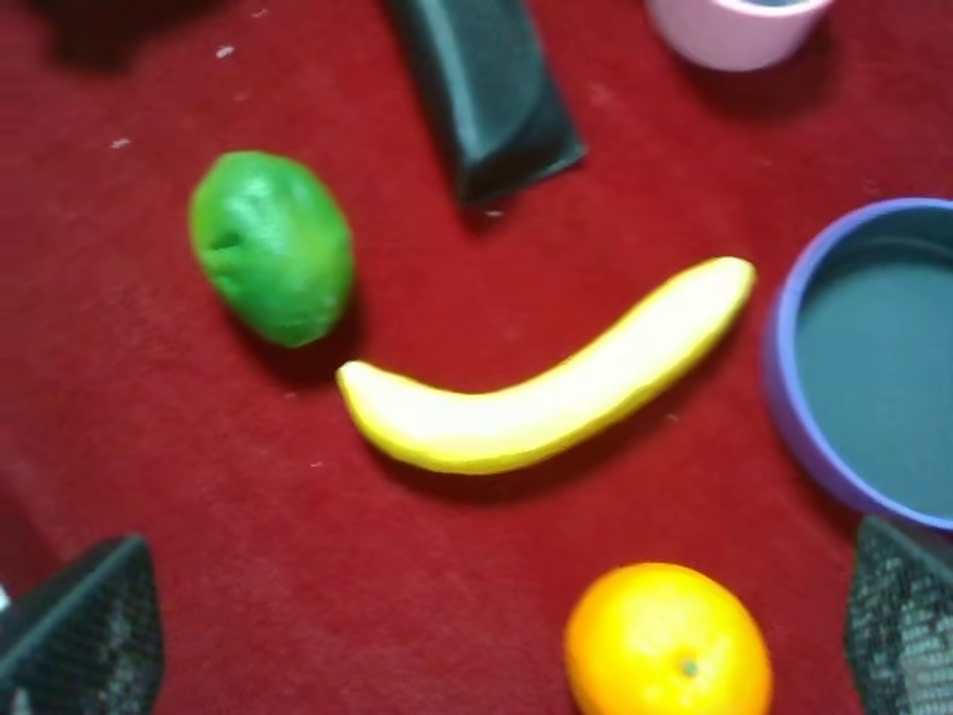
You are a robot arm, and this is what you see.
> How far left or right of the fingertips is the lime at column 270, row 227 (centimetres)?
Just about 8.5 centimetres to the left.
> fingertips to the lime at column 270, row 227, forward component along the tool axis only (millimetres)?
About 254 millimetres.
